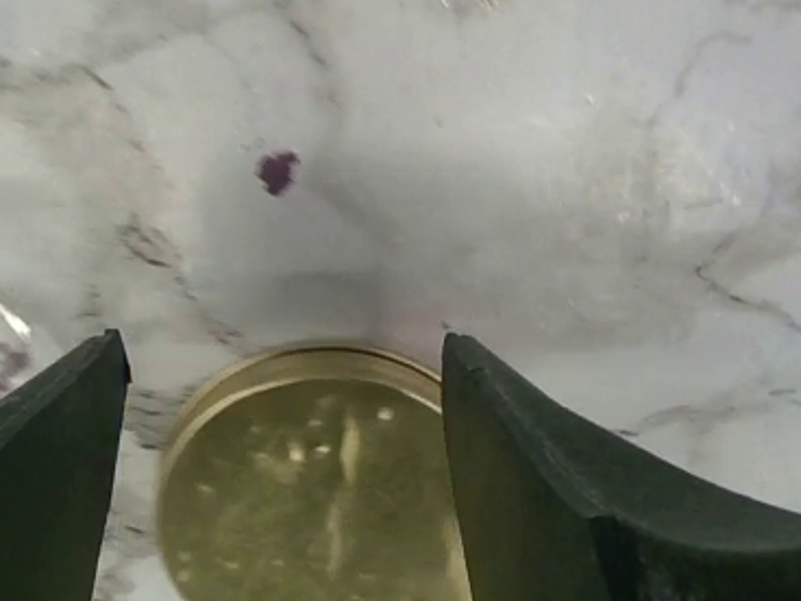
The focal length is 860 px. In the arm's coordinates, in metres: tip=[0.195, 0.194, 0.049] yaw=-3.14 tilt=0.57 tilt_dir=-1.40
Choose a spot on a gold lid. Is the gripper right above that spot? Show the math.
Gold lid: at (312, 510)
Spot straight below the gripper: (305, 286)
Offset right in the image ≈ 0.001 m
Offset up in the image ≈ -0.051 m
Image right, in the arm's axes = (cos(yaw), sin(yaw)) = (cos(-3.14), sin(-3.14)) = (-1.000, -0.002)
Image up, in the arm's axes = (-sin(yaw), cos(yaw)) = (0.002, -1.000)
Move = offset right * image right + offset up * image up = 0.001 * (-1.000, -0.002) + (-0.051) * (0.002, -1.000) = (-0.001, 0.051) m
New position = tip + move = (0.195, 0.194) + (-0.001, 0.051) = (0.194, 0.245) m
Distance to move = sqrt((-0.001)^2 + 0.051^2) = 0.051 m
Lined up (within 0.02 m)? 0.051 >= 0.02, so no
